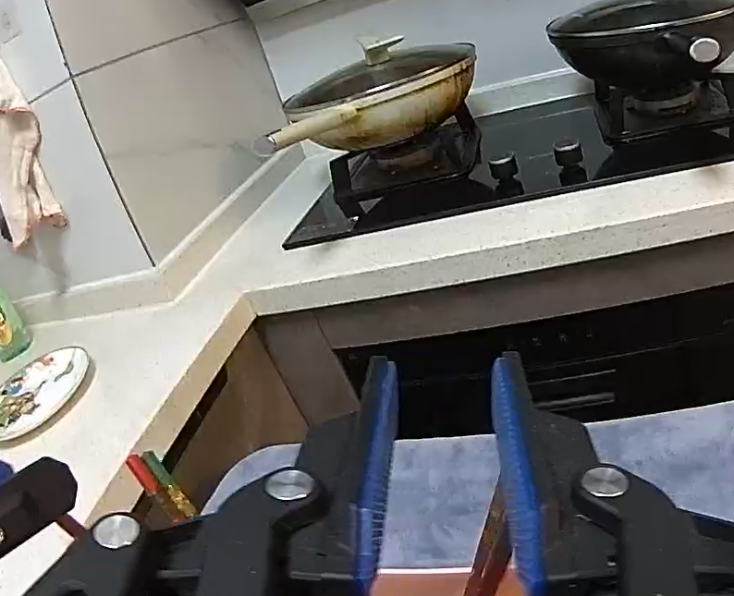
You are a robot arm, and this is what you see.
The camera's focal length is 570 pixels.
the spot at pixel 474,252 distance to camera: 64.8 centimeters.
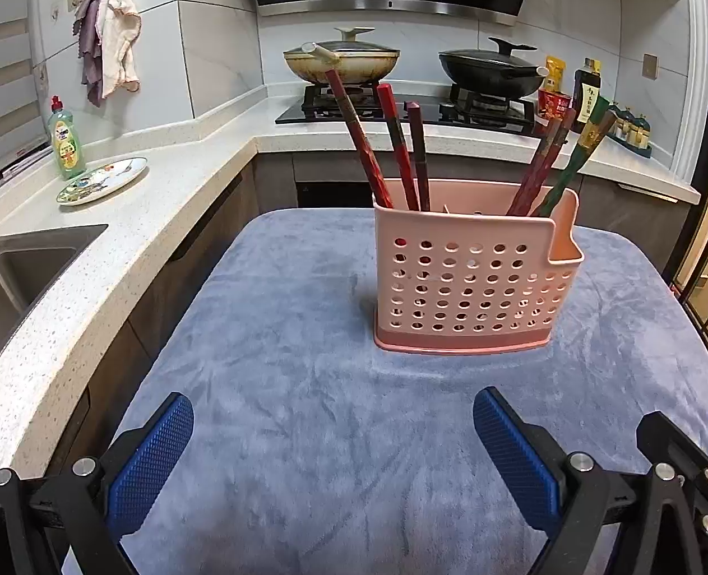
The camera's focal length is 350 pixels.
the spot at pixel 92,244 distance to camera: 35.5 centimeters.
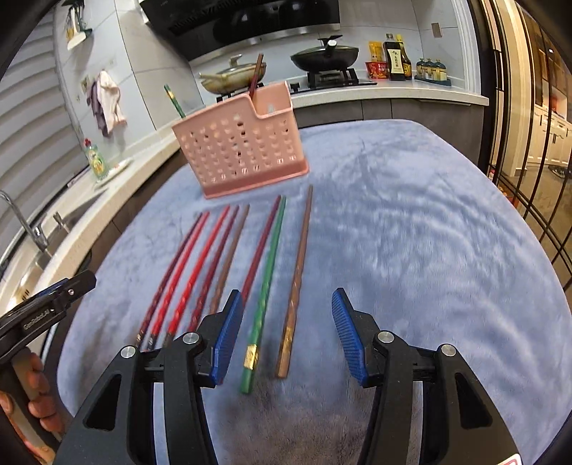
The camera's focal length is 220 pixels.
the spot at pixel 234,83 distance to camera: 75.9 centimeters.
